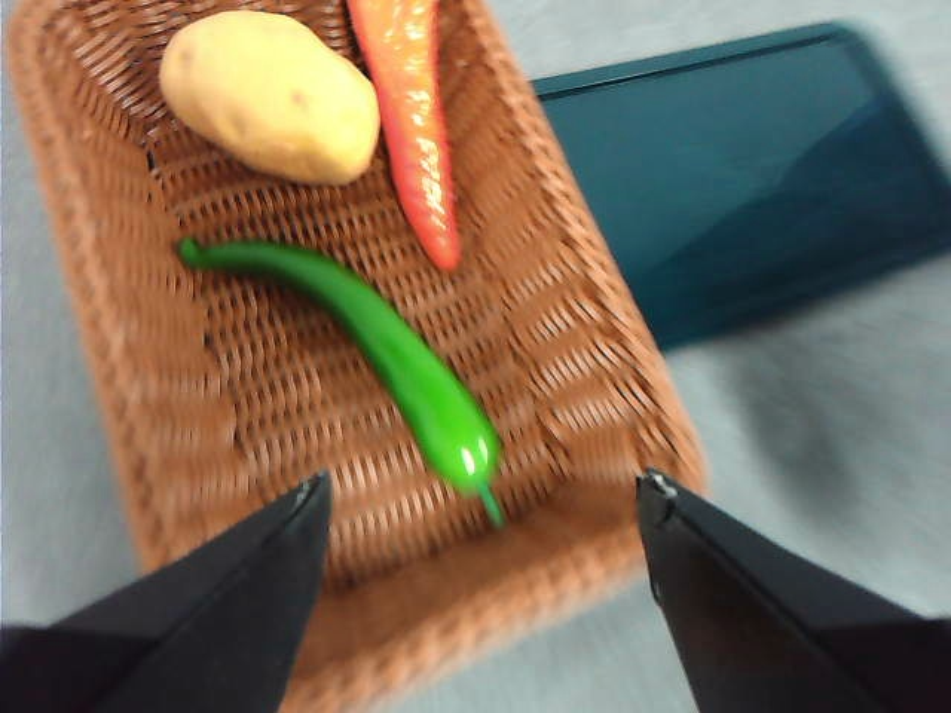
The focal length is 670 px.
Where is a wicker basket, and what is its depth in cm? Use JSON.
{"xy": [595, 373], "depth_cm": 28.4}
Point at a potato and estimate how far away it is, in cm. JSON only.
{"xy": [271, 95], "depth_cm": 27.2}
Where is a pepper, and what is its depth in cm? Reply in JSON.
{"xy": [379, 351], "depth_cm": 27.9}
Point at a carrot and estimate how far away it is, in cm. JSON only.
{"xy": [416, 135], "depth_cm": 30.2}
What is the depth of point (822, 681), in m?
0.074
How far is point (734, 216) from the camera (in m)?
0.375
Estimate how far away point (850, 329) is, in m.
0.368
